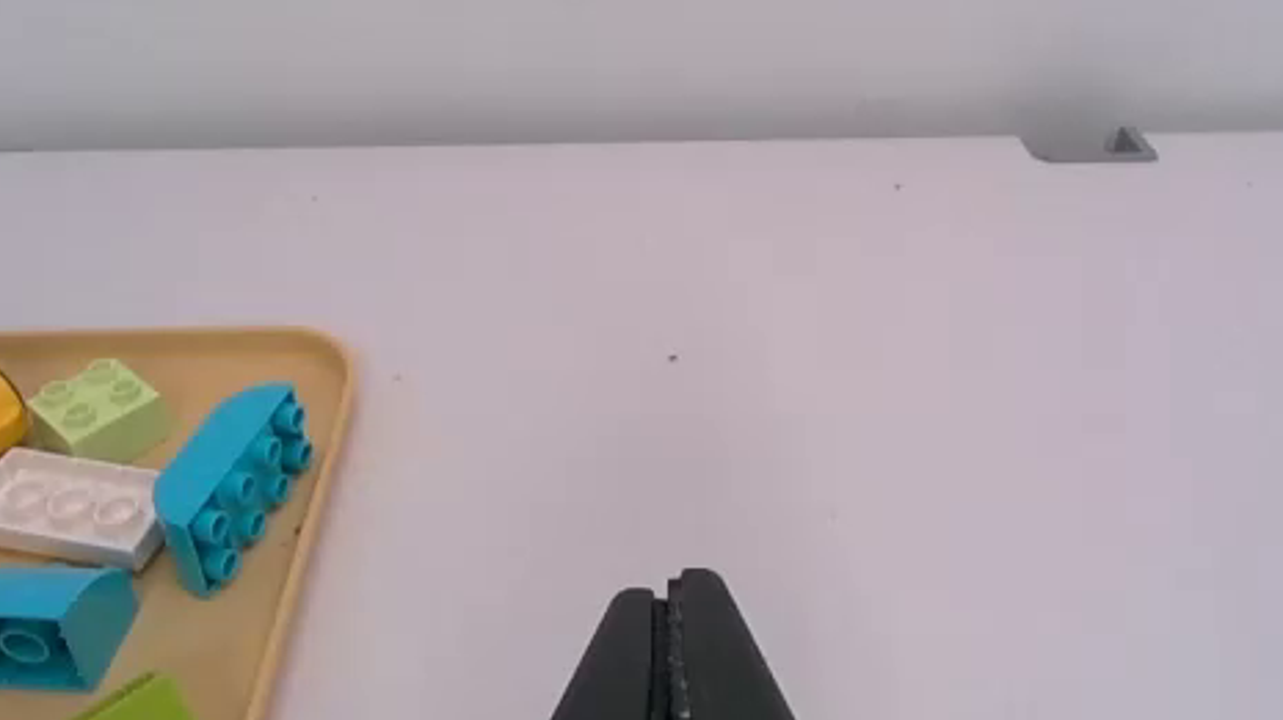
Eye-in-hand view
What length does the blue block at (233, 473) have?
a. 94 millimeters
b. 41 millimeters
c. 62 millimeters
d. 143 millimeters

c. 62 millimeters

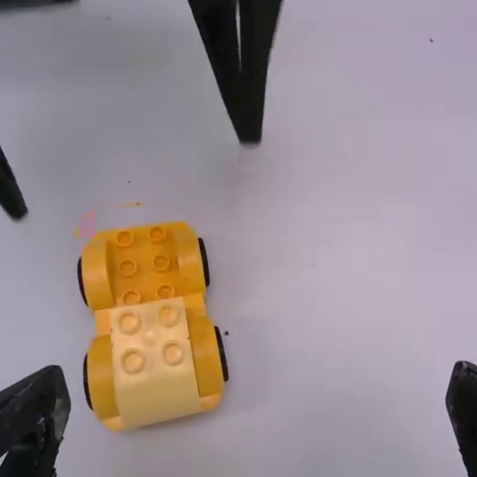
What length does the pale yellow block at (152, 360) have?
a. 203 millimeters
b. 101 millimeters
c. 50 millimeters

c. 50 millimeters

